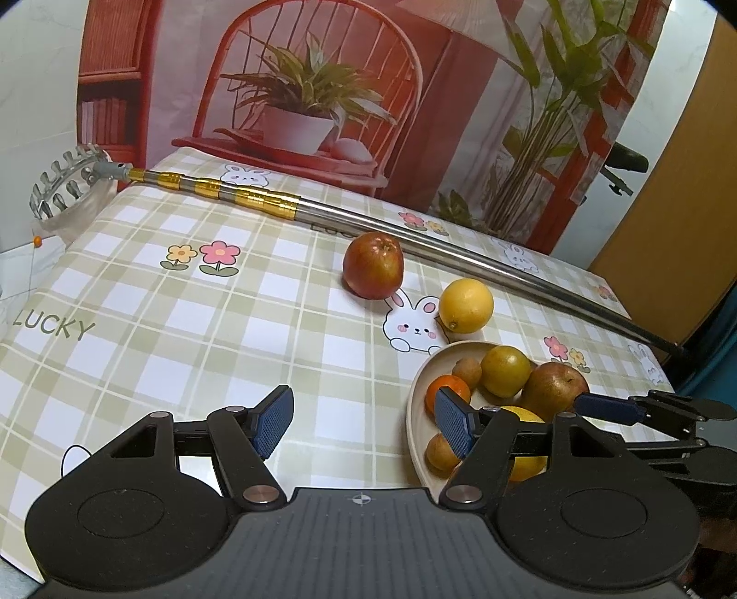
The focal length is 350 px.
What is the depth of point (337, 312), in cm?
31.8
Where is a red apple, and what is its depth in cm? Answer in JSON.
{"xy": [372, 261], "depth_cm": 31.2}
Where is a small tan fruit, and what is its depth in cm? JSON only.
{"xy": [466, 369], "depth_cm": 27.9}
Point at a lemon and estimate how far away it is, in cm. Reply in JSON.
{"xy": [466, 300], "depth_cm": 31.9}
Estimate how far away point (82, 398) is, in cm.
17.5
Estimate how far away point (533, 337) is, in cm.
39.3
